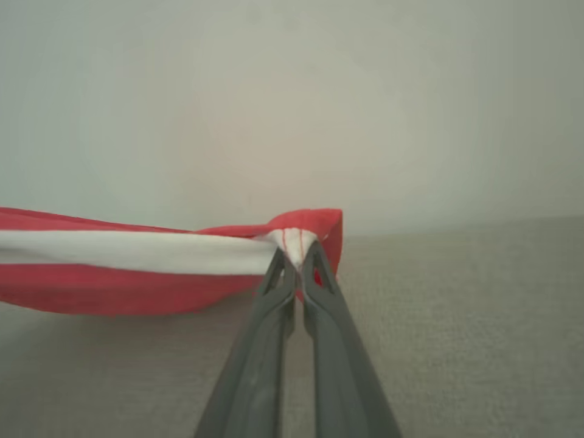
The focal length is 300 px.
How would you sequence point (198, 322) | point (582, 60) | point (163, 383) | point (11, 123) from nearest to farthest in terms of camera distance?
point (163, 383)
point (198, 322)
point (582, 60)
point (11, 123)

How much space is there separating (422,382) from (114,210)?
1.887 feet

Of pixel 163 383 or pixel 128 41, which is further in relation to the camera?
pixel 128 41

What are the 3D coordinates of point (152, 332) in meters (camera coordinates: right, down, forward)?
(-0.123, 0.101, 0.262)

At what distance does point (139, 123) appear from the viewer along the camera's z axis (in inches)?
18.66

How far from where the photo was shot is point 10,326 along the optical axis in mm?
313

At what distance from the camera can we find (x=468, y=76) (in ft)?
1.165

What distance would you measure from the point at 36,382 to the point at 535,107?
588mm

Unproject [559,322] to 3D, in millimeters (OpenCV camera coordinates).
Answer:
(196, 75, 193)

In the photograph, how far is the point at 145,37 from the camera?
41.7cm

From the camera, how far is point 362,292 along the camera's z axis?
0.856 ft

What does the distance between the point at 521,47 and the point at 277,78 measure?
0.958ft

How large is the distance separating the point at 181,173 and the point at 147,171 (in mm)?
60

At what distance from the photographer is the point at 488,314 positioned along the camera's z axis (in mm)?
212

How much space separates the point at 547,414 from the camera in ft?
0.466

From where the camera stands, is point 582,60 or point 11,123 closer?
point 582,60

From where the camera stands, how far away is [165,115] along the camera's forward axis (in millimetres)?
460

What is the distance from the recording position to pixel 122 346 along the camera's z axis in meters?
0.253

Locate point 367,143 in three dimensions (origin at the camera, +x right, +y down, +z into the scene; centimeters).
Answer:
(10.6, -10.5, 41.4)

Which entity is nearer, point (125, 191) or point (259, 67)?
point (259, 67)

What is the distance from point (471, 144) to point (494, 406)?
0.335 metres

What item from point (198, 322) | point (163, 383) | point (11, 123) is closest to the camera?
point (163, 383)

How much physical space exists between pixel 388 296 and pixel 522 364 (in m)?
0.104
